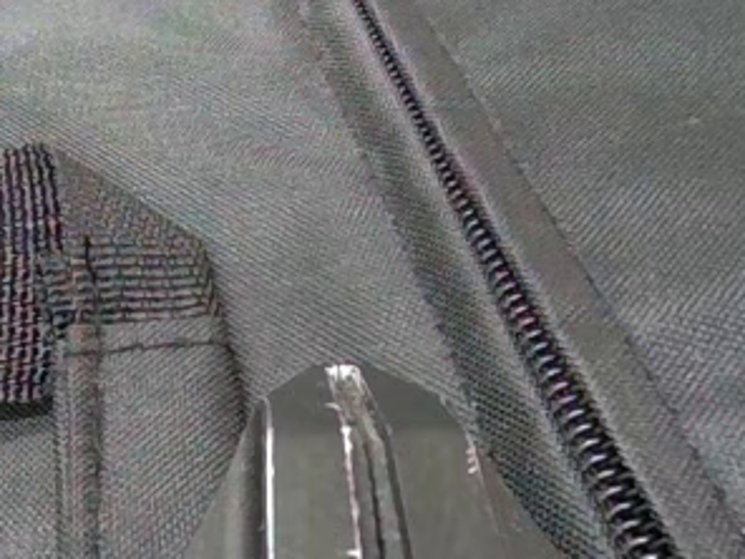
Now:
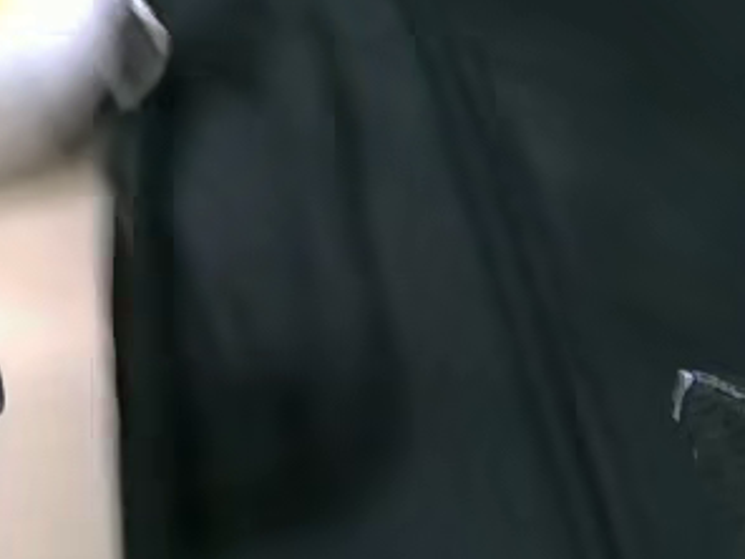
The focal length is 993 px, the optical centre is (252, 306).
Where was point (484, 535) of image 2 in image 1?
out of view
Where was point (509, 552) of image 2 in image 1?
out of view
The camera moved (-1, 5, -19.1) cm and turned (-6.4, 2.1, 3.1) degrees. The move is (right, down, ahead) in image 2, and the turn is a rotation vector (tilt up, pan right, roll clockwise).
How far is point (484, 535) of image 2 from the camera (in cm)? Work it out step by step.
Match in image 1: out of view, so can't triangulate
Estimated depth ≈ 20.7 cm
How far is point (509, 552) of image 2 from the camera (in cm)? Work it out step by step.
Match in image 1: out of view, so can't triangulate
Estimated depth ≈ 20.5 cm
